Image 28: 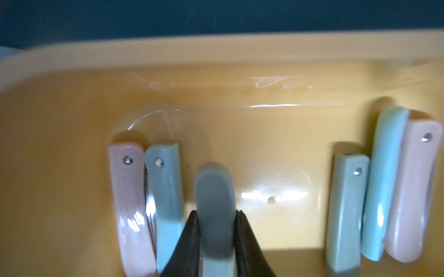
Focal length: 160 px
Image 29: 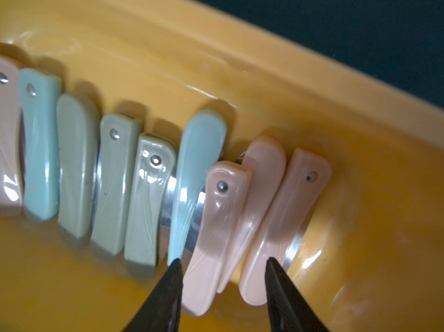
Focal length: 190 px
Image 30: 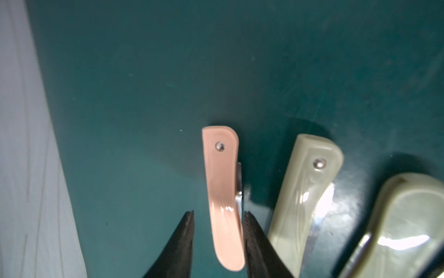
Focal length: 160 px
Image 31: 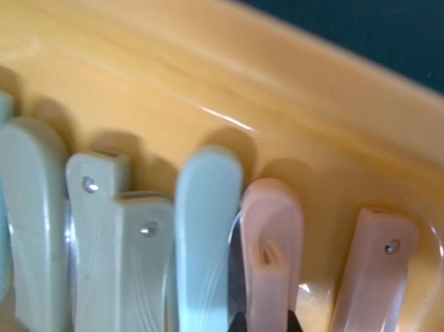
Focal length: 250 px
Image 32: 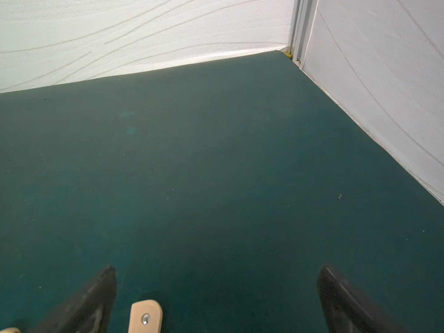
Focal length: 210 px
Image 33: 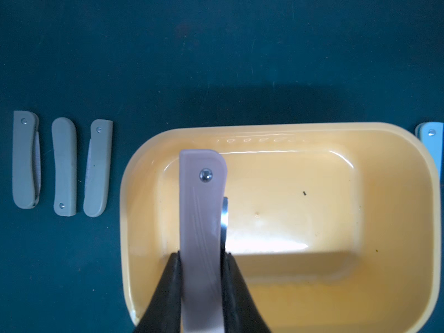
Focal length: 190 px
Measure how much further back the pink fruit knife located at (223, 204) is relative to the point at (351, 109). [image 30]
about 2.7 cm

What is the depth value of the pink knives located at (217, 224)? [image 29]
about 10.0 cm

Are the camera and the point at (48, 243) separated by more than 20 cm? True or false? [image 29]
false

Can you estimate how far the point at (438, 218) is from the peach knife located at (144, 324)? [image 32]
about 27.1 cm

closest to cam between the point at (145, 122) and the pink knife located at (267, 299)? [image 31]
the pink knife located at (267, 299)

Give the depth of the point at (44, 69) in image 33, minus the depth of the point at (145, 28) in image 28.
9.3 cm

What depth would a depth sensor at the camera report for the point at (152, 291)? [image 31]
about 9.2 cm

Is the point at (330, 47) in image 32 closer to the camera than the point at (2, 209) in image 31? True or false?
false

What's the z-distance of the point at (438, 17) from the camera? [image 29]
about 8.4 cm

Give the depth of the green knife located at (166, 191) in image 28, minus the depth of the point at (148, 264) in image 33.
-7.8 cm

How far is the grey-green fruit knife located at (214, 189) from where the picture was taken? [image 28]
about 8.0 cm

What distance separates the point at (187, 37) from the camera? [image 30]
about 8.8 cm

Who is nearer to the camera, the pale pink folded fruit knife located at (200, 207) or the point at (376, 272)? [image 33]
the pale pink folded fruit knife located at (200, 207)

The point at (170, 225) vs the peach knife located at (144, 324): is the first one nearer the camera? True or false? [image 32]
false

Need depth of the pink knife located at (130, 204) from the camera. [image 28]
about 10.0 cm

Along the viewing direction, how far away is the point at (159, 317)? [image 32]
about 14.6 cm

